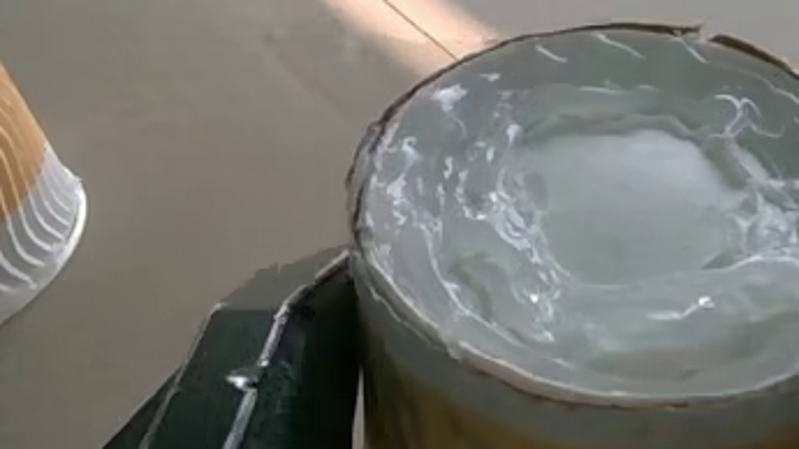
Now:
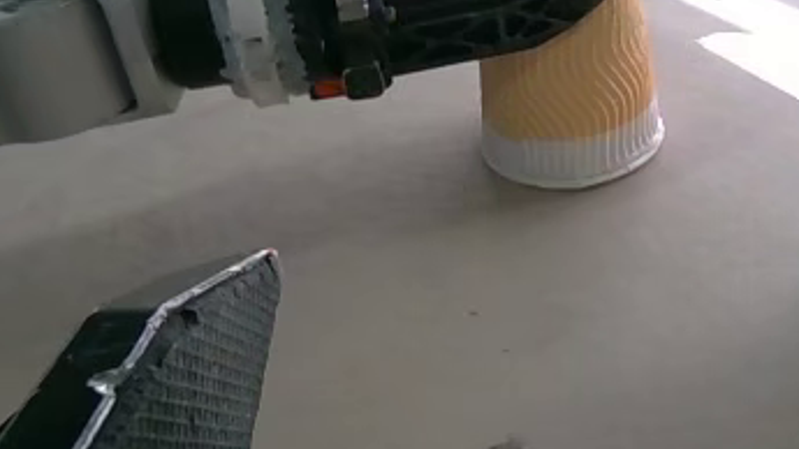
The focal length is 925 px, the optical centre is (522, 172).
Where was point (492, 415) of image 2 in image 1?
out of view
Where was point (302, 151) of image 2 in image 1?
out of view
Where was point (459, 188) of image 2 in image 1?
out of view
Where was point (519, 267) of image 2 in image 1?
out of view
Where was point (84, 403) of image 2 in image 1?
on the gripper
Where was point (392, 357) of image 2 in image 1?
out of view
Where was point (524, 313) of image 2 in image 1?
out of view
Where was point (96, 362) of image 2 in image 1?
on the gripper
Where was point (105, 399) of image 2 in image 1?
on the gripper
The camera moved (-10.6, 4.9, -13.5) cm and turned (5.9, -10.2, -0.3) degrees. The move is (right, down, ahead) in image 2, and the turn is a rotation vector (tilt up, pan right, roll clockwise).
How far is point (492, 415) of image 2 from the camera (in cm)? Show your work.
Same point in image 1: out of view, so can't triangulate
Estimated depth ≈ 25.1 cm
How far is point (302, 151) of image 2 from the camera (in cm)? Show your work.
Same point in image 1: out of view, so can't triangulate
Estimated depth ≈ 38.3 cm
